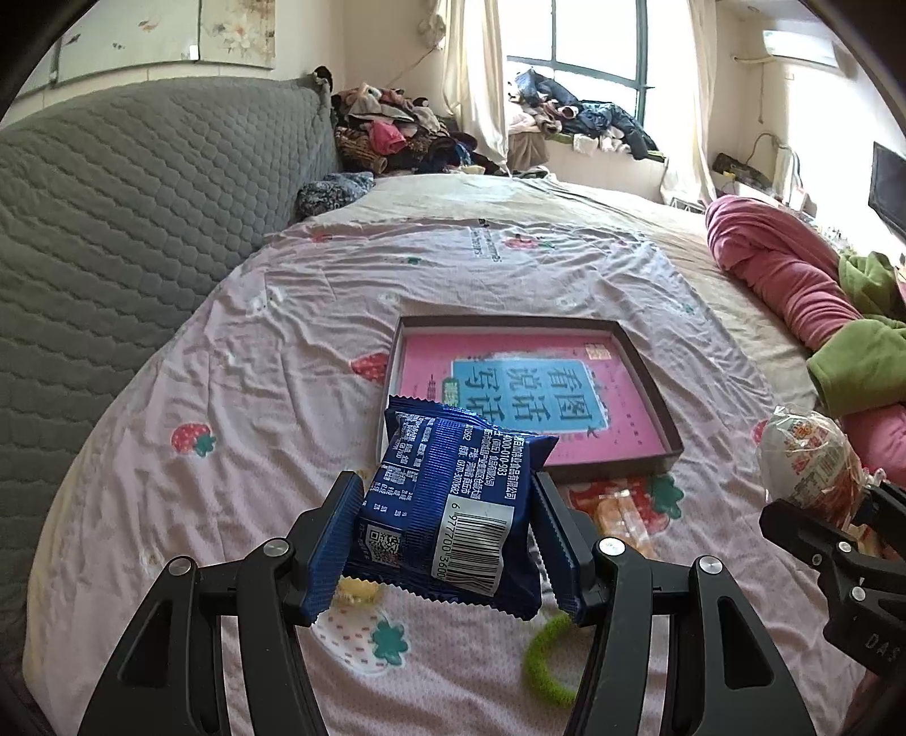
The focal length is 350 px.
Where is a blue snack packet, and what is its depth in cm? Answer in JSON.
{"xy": [441, 525], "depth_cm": 10.1}
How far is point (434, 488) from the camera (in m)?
0.11
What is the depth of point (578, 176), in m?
2.26
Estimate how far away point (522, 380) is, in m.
0.41
